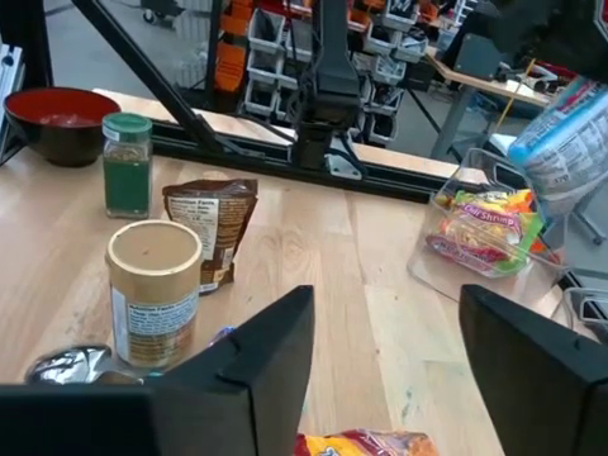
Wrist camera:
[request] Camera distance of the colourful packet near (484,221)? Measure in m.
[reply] 0.45
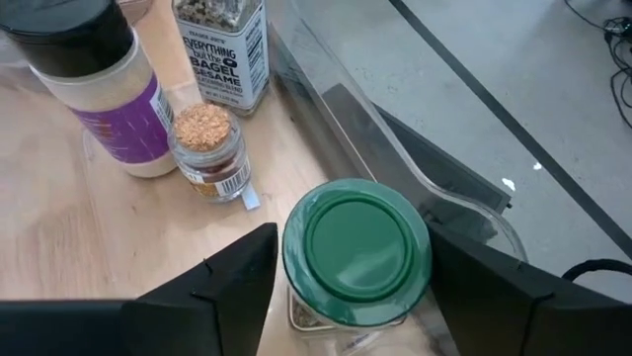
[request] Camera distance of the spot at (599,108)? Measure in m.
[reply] 1.49
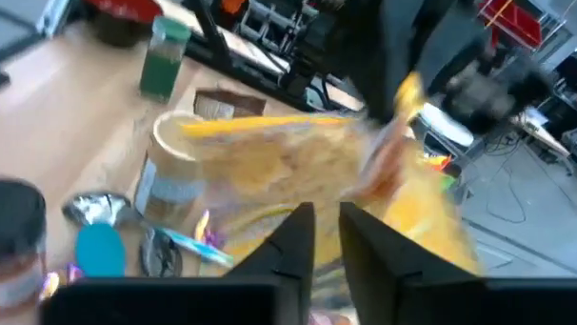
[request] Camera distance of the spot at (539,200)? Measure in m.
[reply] 3.61
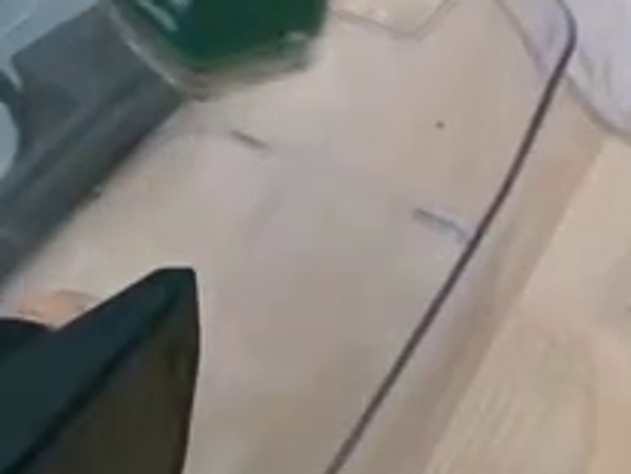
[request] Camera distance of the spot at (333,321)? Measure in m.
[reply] 0.33
